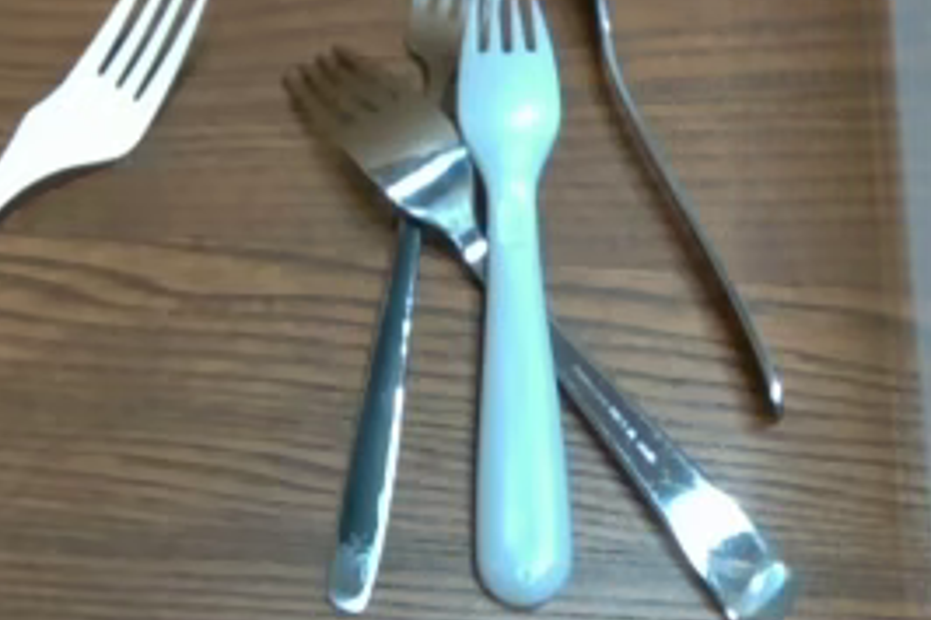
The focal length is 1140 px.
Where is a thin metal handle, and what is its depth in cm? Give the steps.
Position in the image: (369, 492)
Endpoints: (347, 612), (412, 221)
Span in pixels = √((412 − 347)² + (612 − 221)²) = 396 px
Physical span ≈ 9.9 cm
Distance = focal length × physical span ÷ span in pixels = 1140 × 9.9 ÷ 396 = 28.5 cm
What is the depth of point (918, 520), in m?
0.28
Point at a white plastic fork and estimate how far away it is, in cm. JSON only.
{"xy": [509, 68], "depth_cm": 28.6}
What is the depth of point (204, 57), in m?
0.31
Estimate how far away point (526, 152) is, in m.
0.28
